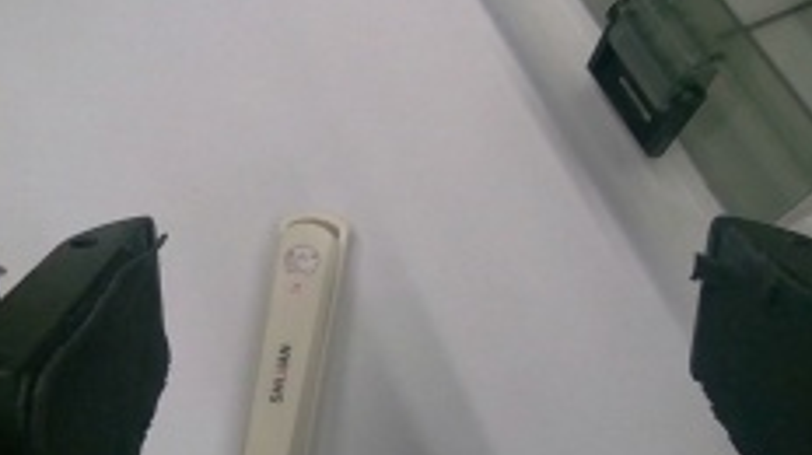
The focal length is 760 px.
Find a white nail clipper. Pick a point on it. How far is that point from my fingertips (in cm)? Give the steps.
Where the fingertips would meet: at (422, 271), depth: about 11.2 cm
White nail clipper: at (316, 236), depth: about 15.8 cm
Ahead = object depth - fingertip depth = 15.8 - 11.2 = 4.6 cm
Right of the fingertips: about -1.8 cm
Down from the fingertips: about -0.4 cm
Distance = sqrt(ahead^2 + right^2 + down^2) = sqrt(4.6^2 + (-1.8)^2 + (-0.4)^2) = 5.0 cm
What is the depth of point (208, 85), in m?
0.185
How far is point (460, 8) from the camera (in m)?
0.189
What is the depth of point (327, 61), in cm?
18.5
